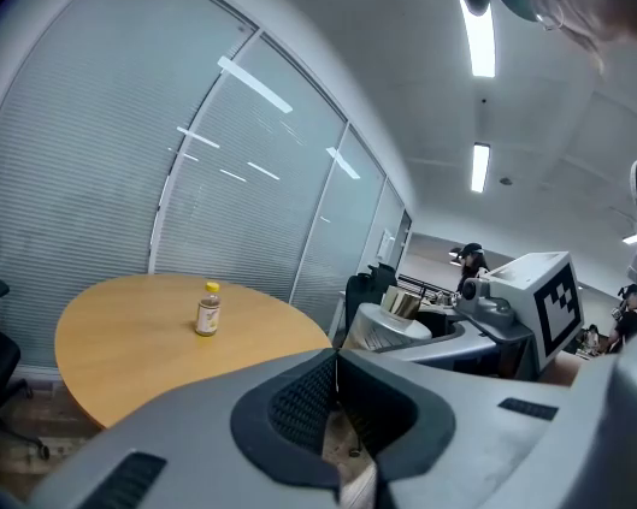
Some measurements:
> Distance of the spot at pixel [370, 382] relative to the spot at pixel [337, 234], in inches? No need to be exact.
That's roughly 74 inches.
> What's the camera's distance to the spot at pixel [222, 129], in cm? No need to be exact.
Estimated at 90 centimetres.
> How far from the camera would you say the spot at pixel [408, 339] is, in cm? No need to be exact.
Looks like 11 centimetres.
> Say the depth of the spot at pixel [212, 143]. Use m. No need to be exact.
That's 0.89 metres.
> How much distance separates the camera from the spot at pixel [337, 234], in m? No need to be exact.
Its depth is about 1.92 metres.
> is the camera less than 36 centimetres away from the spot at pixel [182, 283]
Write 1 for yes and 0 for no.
0
